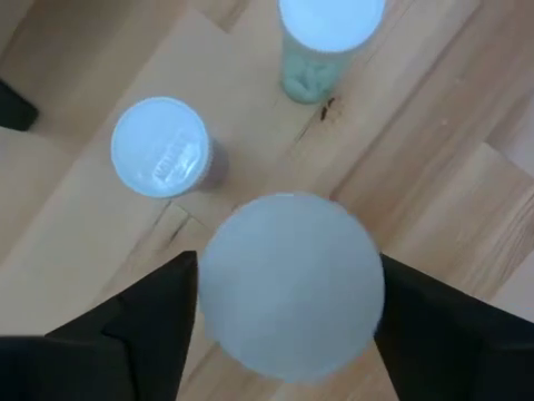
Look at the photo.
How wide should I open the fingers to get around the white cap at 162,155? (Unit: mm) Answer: I'd put it at 25mm.
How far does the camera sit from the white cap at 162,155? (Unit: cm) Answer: It's 9.0cm away.
